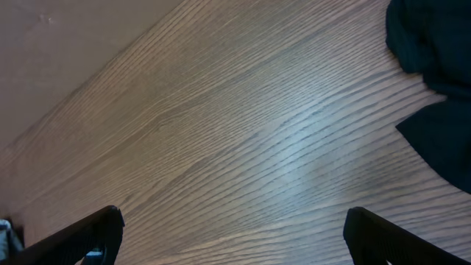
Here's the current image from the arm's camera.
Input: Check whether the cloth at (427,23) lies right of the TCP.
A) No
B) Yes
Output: B
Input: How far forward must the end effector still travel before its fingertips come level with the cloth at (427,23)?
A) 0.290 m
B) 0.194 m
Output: B
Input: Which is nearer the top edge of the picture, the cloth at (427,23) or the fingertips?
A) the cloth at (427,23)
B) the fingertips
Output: A
